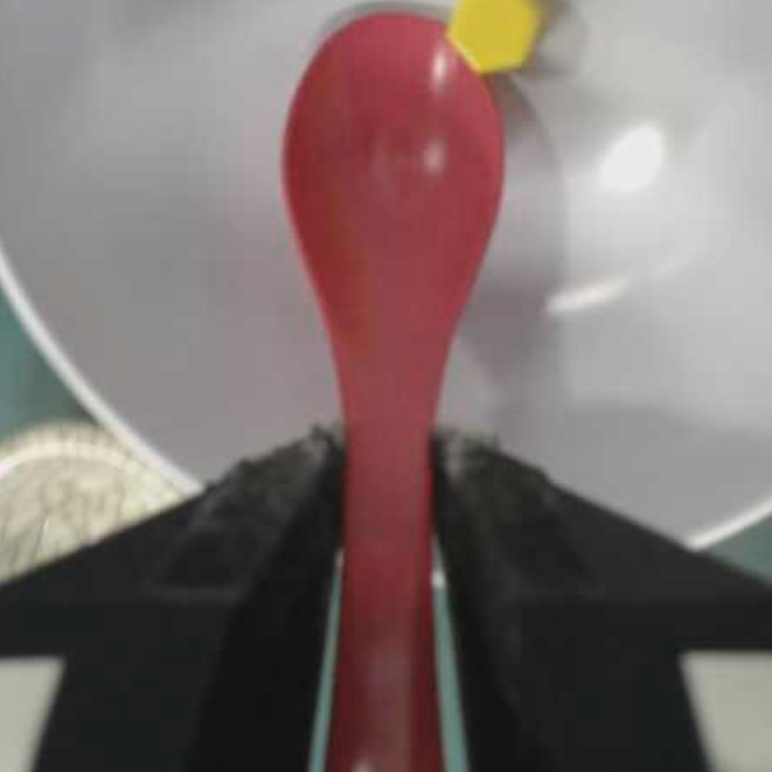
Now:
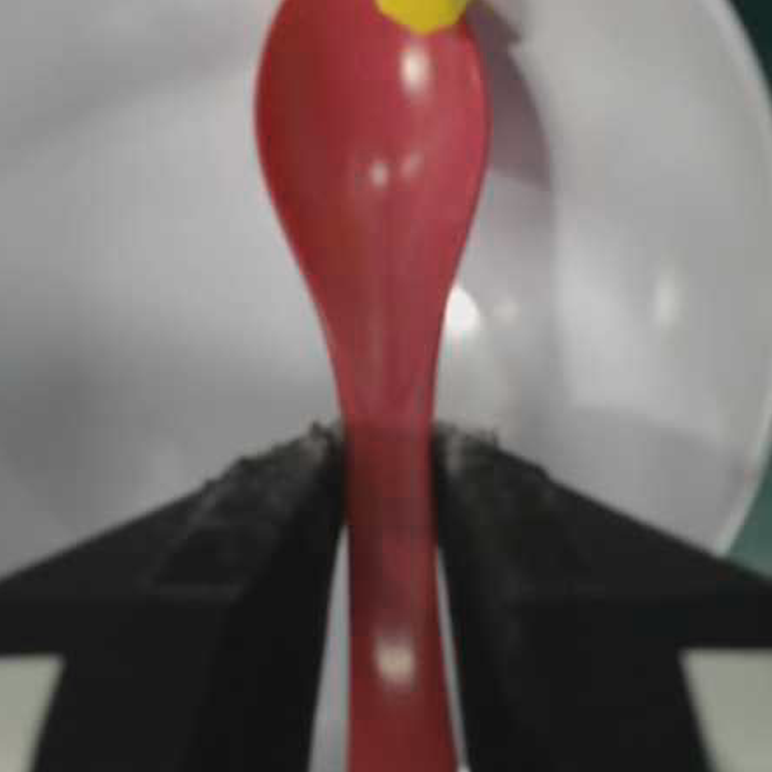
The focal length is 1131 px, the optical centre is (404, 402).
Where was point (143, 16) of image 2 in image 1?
out of view
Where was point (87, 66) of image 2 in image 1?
out of view
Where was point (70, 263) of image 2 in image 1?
out of view
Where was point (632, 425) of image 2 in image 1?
out of view
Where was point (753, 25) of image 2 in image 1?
out of view
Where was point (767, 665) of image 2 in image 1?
on the gripper
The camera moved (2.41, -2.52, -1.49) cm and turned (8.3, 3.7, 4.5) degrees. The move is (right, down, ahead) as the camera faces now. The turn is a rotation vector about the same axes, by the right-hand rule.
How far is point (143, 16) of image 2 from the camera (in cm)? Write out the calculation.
Same point in image 1: out of view, so can't triangulate
Estimated depth ~ 17.8 cm
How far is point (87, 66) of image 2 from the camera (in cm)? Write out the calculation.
Same point in image 1: out of view, so can't triangulate
Estimated depth ~ 18.4 cm
